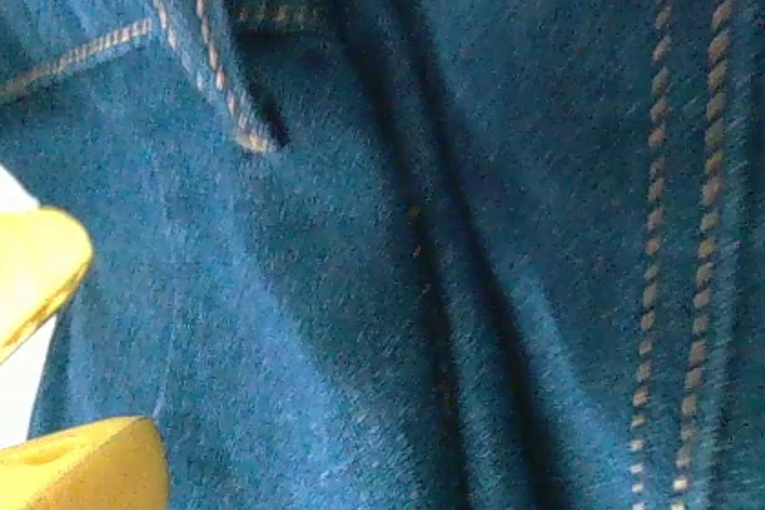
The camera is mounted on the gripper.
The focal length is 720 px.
The gap between the jaw tips and the denim at column 445, row 75 is about 5.5 cm.
